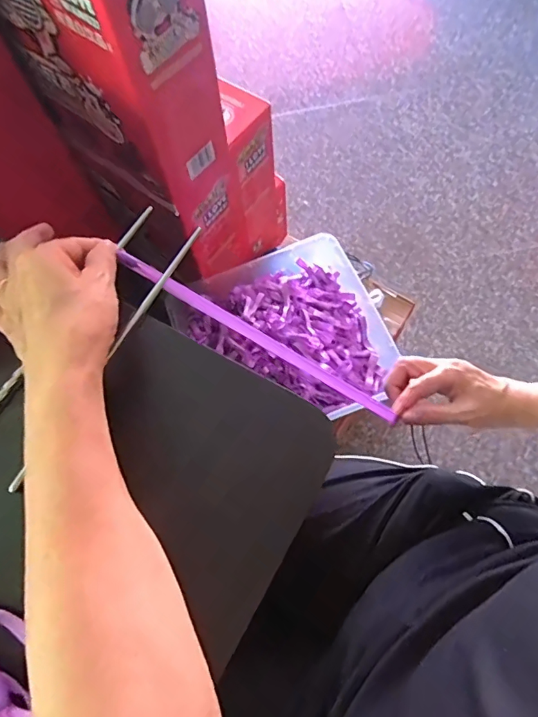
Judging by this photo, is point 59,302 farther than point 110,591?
Yes

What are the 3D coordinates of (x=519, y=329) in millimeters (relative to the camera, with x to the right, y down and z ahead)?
(620, -72, 1121)

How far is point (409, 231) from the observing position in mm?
1238

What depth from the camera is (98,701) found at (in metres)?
0.186

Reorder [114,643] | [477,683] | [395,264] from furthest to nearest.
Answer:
1. [395,264]
2. [477,683]
3. [114,643]

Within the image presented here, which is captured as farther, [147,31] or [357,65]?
[357,65]

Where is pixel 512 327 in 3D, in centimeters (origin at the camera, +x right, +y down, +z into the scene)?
(60.5, -7.8, 112.7)

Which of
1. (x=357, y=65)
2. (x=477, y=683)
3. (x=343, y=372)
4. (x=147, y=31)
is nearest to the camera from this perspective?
(x=477, y=683)

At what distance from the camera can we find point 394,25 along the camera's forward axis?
159.8 centimetres

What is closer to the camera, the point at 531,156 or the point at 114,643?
the point at 114,643

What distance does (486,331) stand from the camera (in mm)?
1120

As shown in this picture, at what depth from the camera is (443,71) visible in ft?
4.866

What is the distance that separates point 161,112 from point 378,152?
106.4 cm

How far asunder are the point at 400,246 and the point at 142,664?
118.8cm

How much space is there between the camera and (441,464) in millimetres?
1024

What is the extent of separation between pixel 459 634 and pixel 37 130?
701 millimetres

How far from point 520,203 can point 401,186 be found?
33.8cm

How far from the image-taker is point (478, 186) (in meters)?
1.307

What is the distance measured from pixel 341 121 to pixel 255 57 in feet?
1.410

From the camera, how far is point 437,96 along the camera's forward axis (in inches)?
57.17

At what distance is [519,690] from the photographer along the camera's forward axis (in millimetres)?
225

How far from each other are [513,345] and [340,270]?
1.974 feet

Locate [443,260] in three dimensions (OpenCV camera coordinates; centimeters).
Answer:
(46.8, -26.3, 121.6)
